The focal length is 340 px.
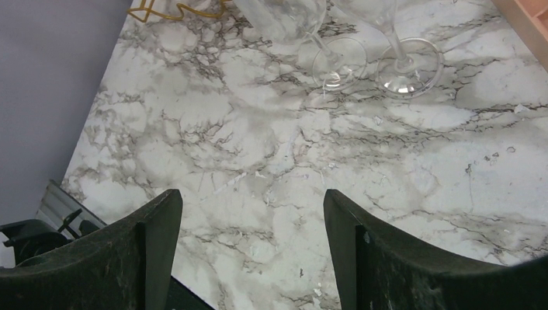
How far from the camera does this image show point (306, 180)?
39.0 centimetres

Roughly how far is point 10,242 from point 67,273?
1.557 ft

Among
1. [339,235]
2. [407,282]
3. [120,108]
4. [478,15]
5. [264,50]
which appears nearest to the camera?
[407,282]

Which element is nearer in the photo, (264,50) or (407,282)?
(407,282)

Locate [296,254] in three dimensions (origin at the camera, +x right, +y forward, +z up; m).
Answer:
(0.024, 0.375, -0.110)

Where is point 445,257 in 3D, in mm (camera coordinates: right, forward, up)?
(39, 76, -23)

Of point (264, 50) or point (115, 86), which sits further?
point (115, 86)

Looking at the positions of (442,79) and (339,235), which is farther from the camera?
(442,79)

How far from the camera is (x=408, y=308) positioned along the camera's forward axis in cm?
6.3

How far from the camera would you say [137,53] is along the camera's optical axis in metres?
0.658

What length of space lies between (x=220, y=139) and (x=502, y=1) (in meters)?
0.352

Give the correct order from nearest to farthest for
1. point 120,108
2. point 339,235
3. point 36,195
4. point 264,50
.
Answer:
point 339,235 < point 264,50 < point 120,108 < point 36,195

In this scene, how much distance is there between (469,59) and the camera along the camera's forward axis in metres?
0.327

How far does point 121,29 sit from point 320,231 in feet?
2.211

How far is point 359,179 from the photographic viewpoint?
1.169 feet

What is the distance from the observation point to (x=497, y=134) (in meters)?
0.299

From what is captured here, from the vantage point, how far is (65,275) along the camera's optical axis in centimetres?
6.2

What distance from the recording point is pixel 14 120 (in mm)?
645

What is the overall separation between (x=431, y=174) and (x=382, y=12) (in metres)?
0.158

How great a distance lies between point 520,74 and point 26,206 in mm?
867

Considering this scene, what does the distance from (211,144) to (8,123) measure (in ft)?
1.496

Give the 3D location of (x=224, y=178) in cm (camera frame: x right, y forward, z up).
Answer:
(-6.7, 45.8, -3.2)

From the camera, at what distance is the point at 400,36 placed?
0.371 meters
